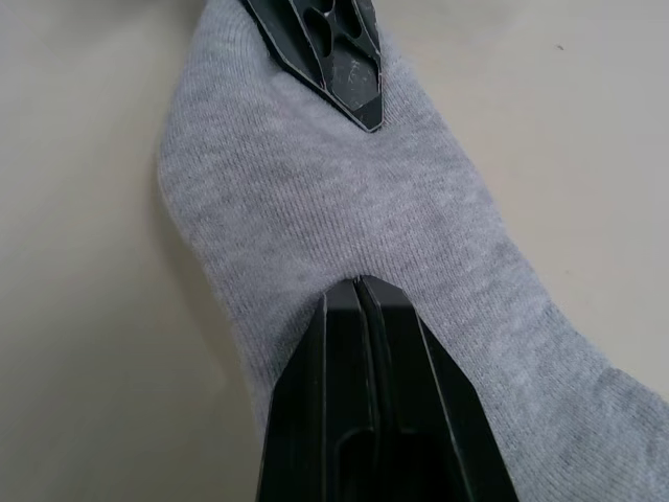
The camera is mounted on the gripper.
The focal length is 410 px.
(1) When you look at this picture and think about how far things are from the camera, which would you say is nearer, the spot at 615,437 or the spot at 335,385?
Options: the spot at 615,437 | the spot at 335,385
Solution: the spot at 335,385
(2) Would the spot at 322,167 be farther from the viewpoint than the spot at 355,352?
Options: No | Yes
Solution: Yes
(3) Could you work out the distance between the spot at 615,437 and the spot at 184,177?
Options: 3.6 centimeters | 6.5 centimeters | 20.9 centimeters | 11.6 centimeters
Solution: 11.6 centimeters
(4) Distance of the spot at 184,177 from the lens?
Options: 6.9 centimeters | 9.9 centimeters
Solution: 9.9 centimeters
